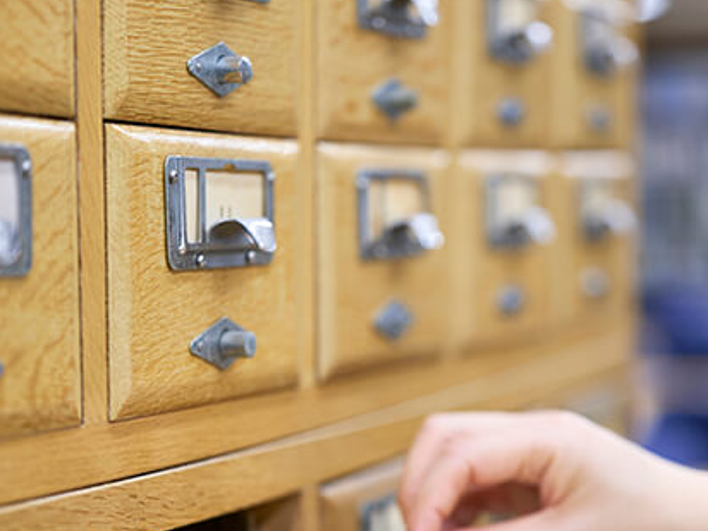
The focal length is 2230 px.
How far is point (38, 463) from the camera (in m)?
0.884
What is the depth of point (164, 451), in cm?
96.4
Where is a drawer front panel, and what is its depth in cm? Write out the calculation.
Pixel: (210, 291)
Edge pixels: (193, 404), (210, 136)
Apparent size = √((210 − 193)² + (404 − 136)²) = 269 px
Real size ≈ 11.7 cm
Depth = focal length × real size ÷ apparent size = 2230 × 11.7 ÷ 269 = 97.0 cm
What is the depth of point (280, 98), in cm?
103.4
